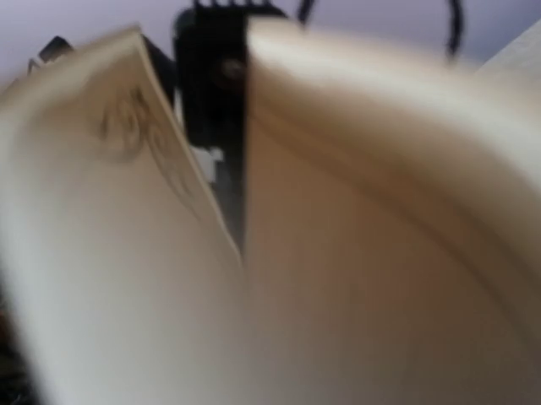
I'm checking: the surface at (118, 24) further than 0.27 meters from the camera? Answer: yes
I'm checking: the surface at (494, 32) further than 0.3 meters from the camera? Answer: yes
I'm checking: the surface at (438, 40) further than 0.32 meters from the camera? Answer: yes
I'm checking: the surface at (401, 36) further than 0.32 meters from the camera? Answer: yes
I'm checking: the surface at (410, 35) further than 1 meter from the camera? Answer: no
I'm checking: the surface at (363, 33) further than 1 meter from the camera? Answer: no
